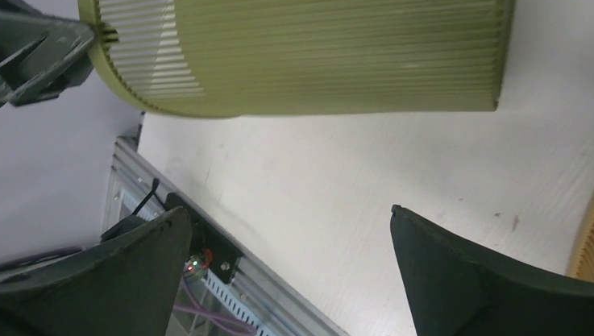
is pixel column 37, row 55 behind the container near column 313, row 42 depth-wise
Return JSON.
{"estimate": true}
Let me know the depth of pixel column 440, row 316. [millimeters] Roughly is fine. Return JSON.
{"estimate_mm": 101}
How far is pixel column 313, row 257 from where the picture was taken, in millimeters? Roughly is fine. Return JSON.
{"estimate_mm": 464}
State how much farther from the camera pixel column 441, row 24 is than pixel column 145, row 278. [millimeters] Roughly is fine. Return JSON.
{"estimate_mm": 71}
